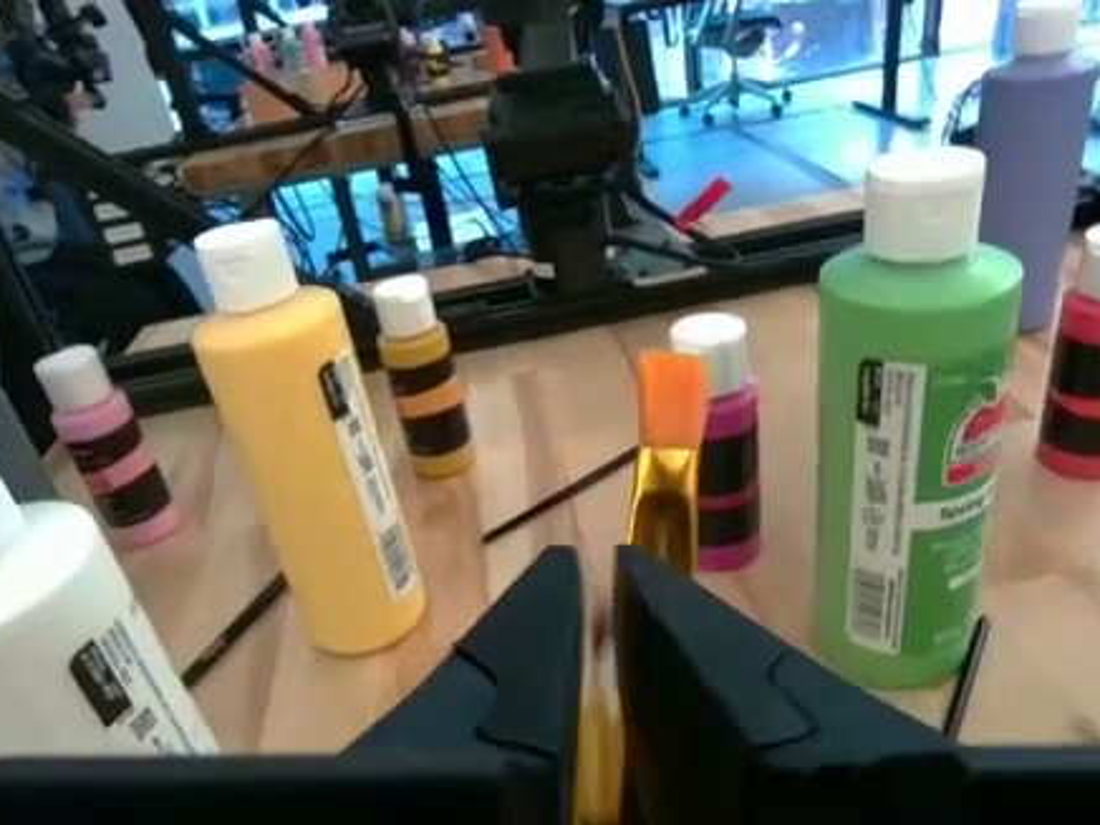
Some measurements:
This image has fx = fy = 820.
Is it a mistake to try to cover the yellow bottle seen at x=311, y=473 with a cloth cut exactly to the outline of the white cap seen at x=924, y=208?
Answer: yes
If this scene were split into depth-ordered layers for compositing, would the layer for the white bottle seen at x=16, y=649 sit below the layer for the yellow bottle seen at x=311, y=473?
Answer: no
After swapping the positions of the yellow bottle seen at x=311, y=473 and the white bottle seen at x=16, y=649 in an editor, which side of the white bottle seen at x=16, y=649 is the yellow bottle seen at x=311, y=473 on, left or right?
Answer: left
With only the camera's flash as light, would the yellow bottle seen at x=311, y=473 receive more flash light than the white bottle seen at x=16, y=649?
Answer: no
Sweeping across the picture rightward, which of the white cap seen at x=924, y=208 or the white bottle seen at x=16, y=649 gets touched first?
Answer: the white bottle
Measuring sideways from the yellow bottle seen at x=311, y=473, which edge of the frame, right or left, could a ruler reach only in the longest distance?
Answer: right
